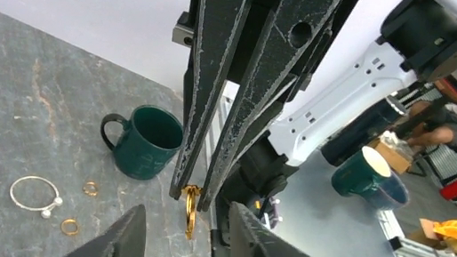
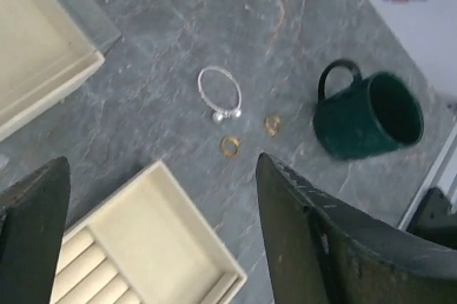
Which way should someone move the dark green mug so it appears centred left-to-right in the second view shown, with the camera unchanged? left
